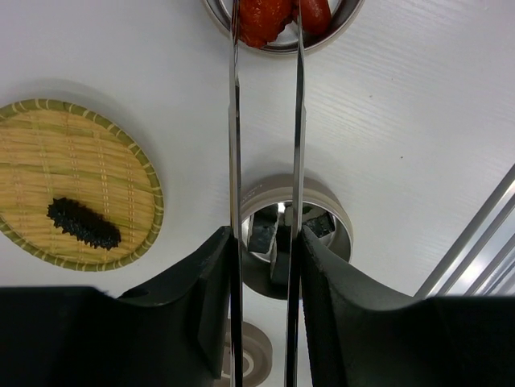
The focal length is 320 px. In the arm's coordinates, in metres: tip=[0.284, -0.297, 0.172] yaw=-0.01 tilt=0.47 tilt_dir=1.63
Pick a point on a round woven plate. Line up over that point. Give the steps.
Round woven plate: pixel (61, 151)
Where the gripper would land: (271, 149)
Gap right in the picture ≈ -0.193 m
Gap up in the picture ≈ 0.004 m
Picture right, in the arm's axes = (cos(yaw), sin(yaw)) = (cos(-0.01), sin(-0.01)) = (1.000, -0.010)
Picture up, in the arm's axes = (-sin(yaw), cos(yaw)) = (0.010, 1.000)
Move = gap right × picture right + gap up × picture up = -0.193 × (1.000, -0.010) + 0.004 × (0.010, 1.000) = (-0.193, 0.006) m
New position = tip + move = (0.284, -0.297) + (-0.193, 0.006) = (0.091, -0.291) m
Distance to move = √((-0.193)² + 0.006²) = 0.193 m
Lined up already (within 0.02 m)? 0.193 ≥ 0.02, so no
